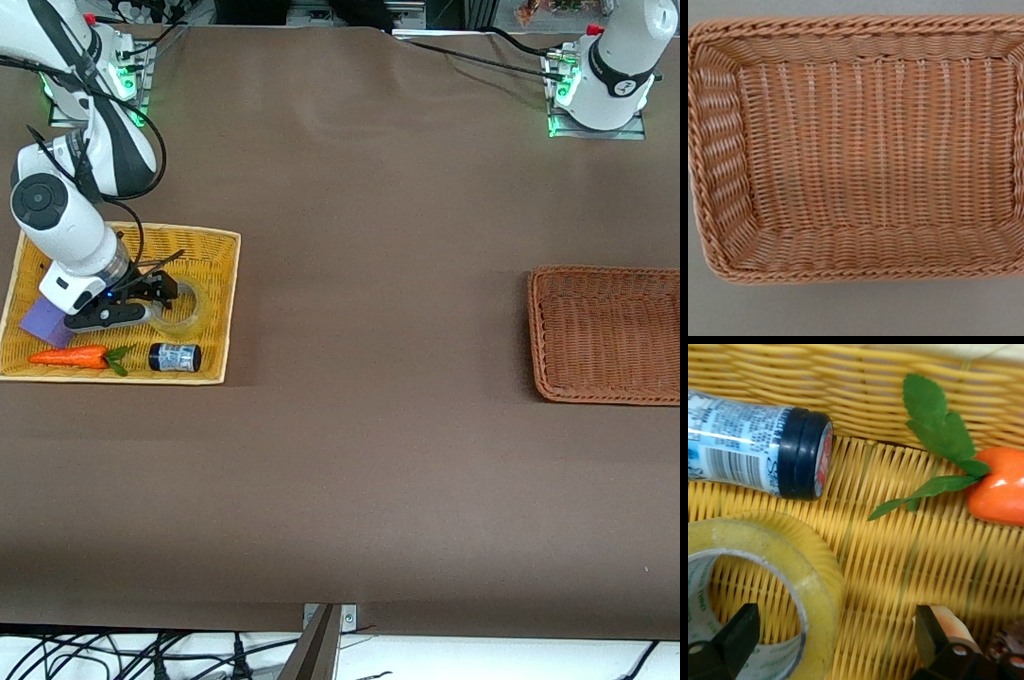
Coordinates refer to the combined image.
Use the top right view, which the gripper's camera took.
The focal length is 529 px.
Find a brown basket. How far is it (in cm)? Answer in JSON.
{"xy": [877, 25], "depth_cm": 45.1}
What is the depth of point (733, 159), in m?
0.51
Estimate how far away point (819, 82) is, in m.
0.52
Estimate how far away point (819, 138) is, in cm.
52.8
